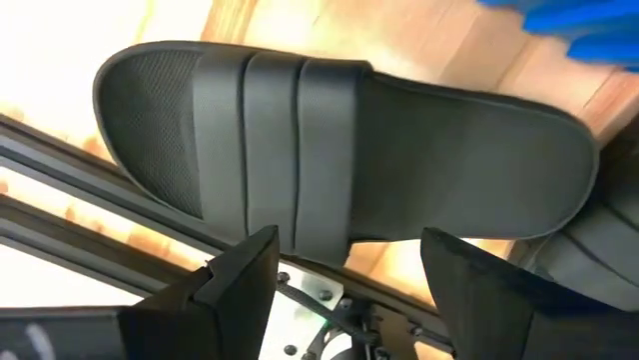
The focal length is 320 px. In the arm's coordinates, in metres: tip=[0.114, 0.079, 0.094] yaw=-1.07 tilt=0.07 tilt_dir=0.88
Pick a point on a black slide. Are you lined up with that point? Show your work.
Black slide: pixel (339, 160)
Spot straight below the gripper: (346, 190)
Error right in the image ≈ -0.003 m
Error up in the image ≈ 0.015 m
Image right, in the arm's axes = (cos(yaw), sin(yaw)) = (cos(-1.07), sin(-1.07)) = (0.480, -0.877)
Image up, in the arm's axes = (-sin(yaw), cos(yaw)) = (0.877, 0.480)
Move = error right × image right + error up × image up = -0.003 × (0.480, -0.877) + 0.015 × (0.877, 0.480) = (0.012, 0.010) m
New position = tip + move = (0.114, 0.079) + (0.012, 0.010) = (0.126, 0.089) m
Length of the move = √(0.012² + 0.010²) = 0.016 m
Lined up (within 0.02 m)? 0.016 < 0.02, so yes
